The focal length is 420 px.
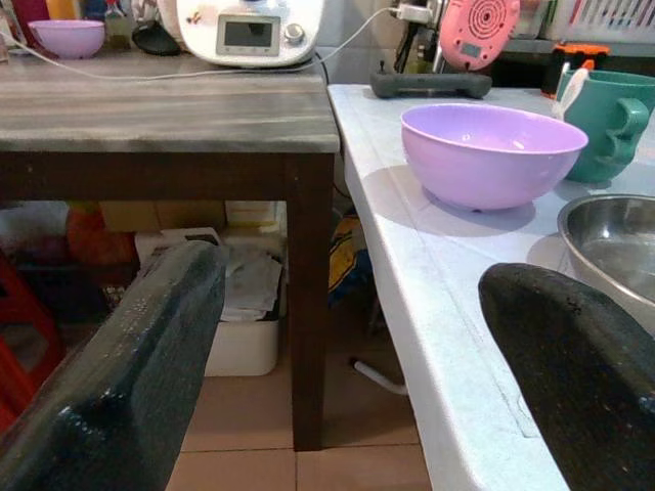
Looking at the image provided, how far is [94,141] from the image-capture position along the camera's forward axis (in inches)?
18.29

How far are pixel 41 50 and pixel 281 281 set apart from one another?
28.71 inches

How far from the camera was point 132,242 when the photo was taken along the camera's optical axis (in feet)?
3.619

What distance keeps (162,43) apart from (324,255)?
673 millimetres

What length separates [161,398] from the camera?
6.6 cm

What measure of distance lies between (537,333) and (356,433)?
3.105 feet

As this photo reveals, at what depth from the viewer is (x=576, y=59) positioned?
70.7cm

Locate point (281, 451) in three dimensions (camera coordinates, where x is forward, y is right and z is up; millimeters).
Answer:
(893, -109, -452)

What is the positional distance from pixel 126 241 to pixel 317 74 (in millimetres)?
680

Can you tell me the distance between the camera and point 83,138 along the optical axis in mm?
462

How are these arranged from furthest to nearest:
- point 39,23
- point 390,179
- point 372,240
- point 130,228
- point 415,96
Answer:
point 130,228 > point 39,23 > point 415,96 > point 390,179 > point 372,240

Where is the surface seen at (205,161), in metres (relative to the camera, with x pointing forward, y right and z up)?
(0.501, -0.153, 0.099)

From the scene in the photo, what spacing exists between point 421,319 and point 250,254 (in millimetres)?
855

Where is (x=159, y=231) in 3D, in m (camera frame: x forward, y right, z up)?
(1.059, -0.442, 0.029)

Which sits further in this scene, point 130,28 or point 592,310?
point 130,28

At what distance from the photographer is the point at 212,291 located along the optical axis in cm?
9.2

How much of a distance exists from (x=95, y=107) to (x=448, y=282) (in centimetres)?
54.0

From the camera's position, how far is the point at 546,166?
0.274 metres

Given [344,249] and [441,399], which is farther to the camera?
[344,249]

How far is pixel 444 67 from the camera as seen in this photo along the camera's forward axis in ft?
2.517

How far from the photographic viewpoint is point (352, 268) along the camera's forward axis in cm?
93.8

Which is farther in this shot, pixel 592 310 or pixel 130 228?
pixel 130 228

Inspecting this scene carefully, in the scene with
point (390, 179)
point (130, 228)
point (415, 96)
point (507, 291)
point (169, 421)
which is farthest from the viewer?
point (130, 228)
